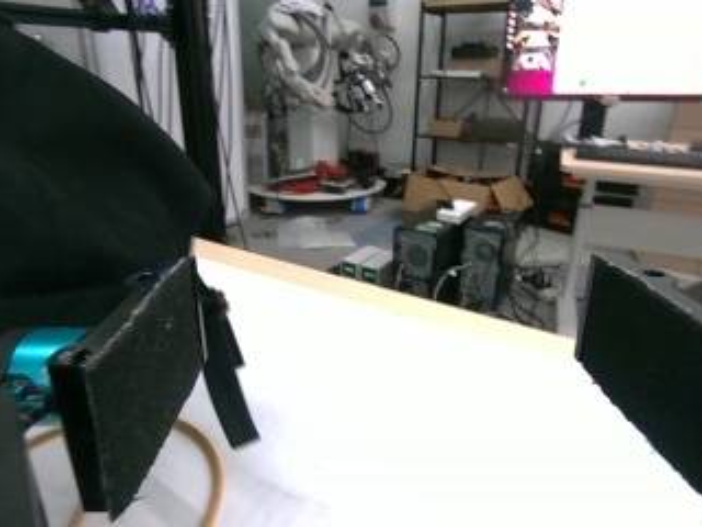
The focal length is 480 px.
Query: what is distance of pixel column 665, row 398 to the camera
Result: 0.08 m.
Query: Figure out whether the cap at column 9, row 185 or the black strap at column 229, row 363 is nearer the camera.
Result: The cap.
Query: Out of pixel column 196, row 468 and pixel column 661, row 128, which is closer in?
Result: Pixel column 196, row 468.
Query: Hey, which is nearer the camera, pixel column 295, row 214 or pixel column 569, row 82?
Result: Pixel column 569, row 82.
Query: Tell me how far into the scene pixel column 367, row 58 sits, measured from the camera.
Result: 3.11 m.
Query: How far does pixel column 575, row 104 lie from the point of view of this shot?
Result: 2.88 m.
